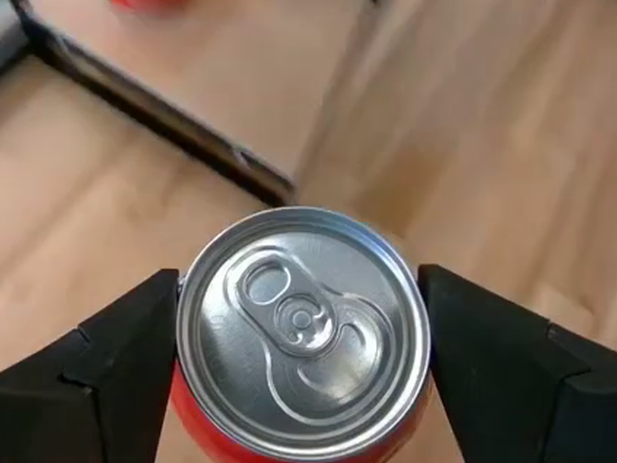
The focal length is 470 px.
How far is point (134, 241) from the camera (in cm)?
27.9
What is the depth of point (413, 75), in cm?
35.5
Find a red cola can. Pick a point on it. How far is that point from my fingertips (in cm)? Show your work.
Where the fingertips would meet: pixel (299, 291), depth ~ 11.0 cm
Red cola can: pixel (299, 386), depth ~ 9.0 cm
Ahead = object depth - fingertip depth = 9.0 - 11.0 = -2.0 cm
Right of the fingertips ~ -0.2 cm
Down from the fingertips ~ 1.5 cm
Distance = sqrt(ahead**2 + right**2 + down**2) = sqrt((-2.0)**2 + (-0.2)**2 + 1.5**2) = 2.5 cm
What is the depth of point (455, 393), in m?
0.087
